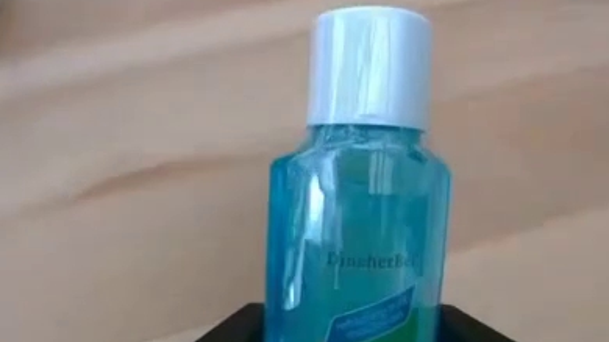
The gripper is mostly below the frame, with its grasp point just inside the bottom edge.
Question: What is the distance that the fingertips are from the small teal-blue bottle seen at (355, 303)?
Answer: 0.8 inches

